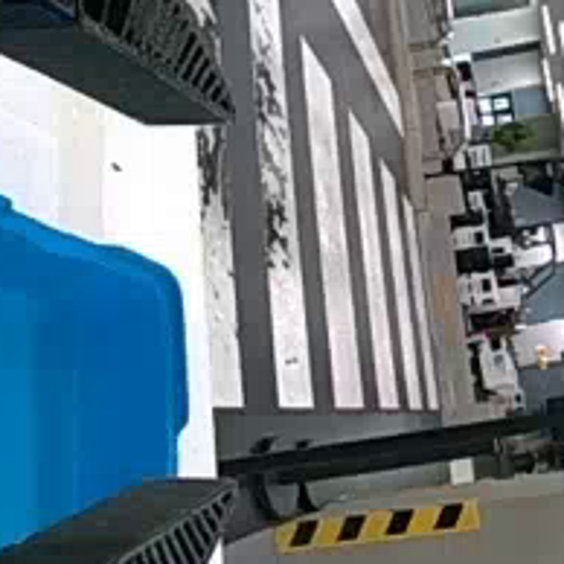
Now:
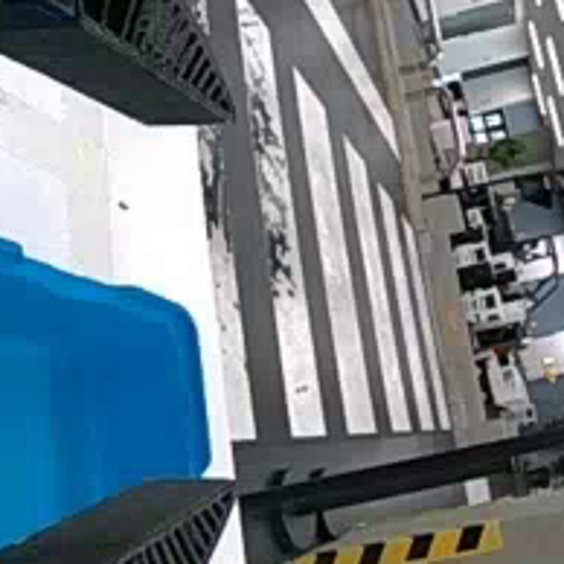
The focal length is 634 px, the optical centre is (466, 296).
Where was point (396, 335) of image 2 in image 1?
[390, 313]
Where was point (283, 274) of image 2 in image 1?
[279, 245]
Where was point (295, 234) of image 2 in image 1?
[293, 206]
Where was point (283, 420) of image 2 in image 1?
[271, 389]
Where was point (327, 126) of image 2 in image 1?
[332, 99]
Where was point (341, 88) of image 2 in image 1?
[349, 61]
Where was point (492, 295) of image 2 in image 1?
[489, 279]
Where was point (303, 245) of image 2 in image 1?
[301, 218]
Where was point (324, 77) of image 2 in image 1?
[331, 49]
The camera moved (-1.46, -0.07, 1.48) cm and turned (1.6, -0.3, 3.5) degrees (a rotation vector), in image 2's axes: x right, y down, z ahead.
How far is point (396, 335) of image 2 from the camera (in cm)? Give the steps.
In image 1: (390, 313)
Lens distortion: small
With the camera's turn undone = (390, 313) rotated by (-1.6, 0.3, -3.5) degrees = (395, 335)
Parallax in x = 395 − 396 = -1 px, too small to triangulate
Estimated depth ≈ 502.2 cm
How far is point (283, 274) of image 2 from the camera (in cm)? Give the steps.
In image 1: (279, 245)
Lens distortion: small
With the camera's turn undone = (279, 245) rotated by (-1.6, 0.3, -3.5) degrees = (281, 274)
Parallax in x = 281 − 283 = -2 px, too small to triangulate
Estimated depth ≈ 292.6 cm
